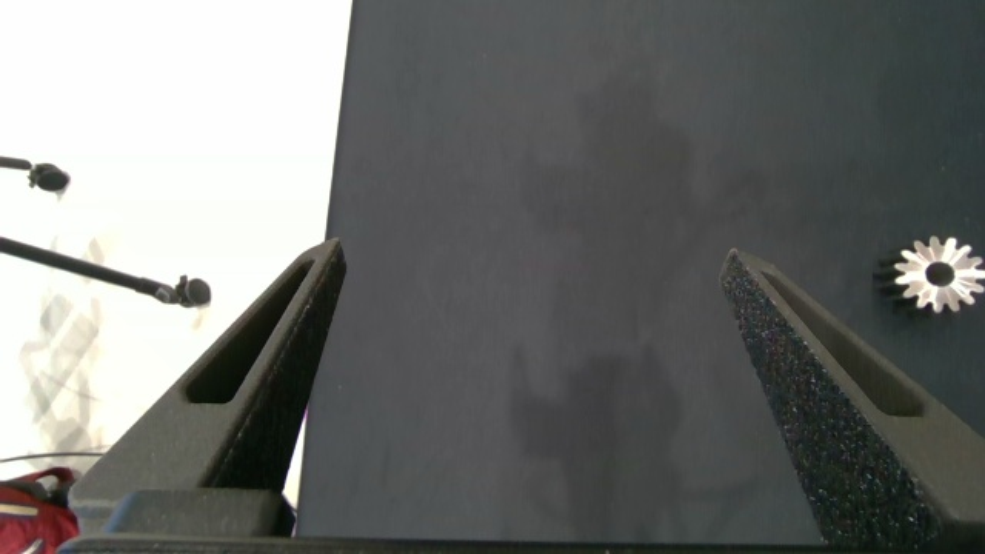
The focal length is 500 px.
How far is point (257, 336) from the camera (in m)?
0.09
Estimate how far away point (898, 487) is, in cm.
6.9
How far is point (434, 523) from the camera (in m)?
0.41
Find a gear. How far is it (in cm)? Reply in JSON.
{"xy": [942, 274], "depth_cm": 32.4}
